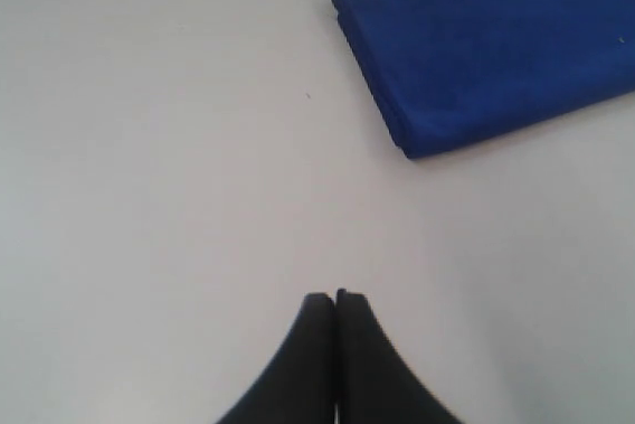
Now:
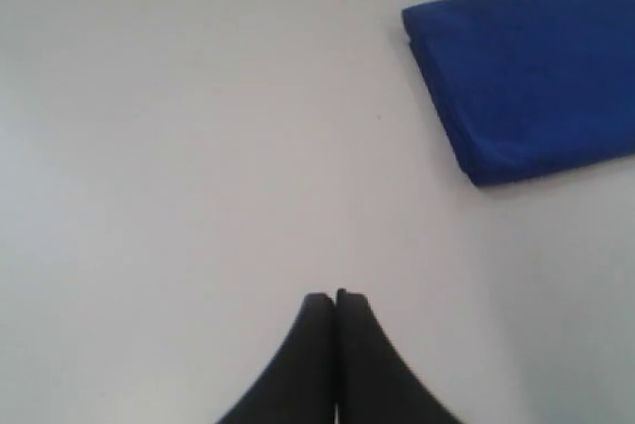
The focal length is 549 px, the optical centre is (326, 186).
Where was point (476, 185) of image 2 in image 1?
[410, 158]
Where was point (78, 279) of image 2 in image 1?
[2, 292]
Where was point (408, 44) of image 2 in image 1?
[336, 18]
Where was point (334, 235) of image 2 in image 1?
[271, 221]
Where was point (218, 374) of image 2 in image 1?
[158, 376]
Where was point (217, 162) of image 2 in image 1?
[144, 156]
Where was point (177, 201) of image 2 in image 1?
[103, 201]
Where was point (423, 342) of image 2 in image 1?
hidden
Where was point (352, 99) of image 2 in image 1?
[282, 79]
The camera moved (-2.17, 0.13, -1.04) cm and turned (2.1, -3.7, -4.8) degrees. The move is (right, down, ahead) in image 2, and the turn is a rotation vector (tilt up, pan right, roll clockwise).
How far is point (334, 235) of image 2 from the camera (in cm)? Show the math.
Same point in image 1: (271, 221)
Lens distortion: small
Without the rotation = (271, 221) rotated by (-2.1, 3.7, 4.8) degrees = (303, 238)
Parallax in x = 303 - 334 = -31 px
Pixels from centre = 303 - 326 = -23 px
Depth = (focal length · move right - pixels from centre · move ahead) / parallax = (549 · (-2.17) - (-23) · (-1.04)) / (-31) = (-1191.33 - 23.92) / (-31) = -1215.25 / (-31) = 39.2 cm
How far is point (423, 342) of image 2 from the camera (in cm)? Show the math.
Same point in image 1: hidden, so can't triangulate
Estimated depth ≈ 35.3 cm
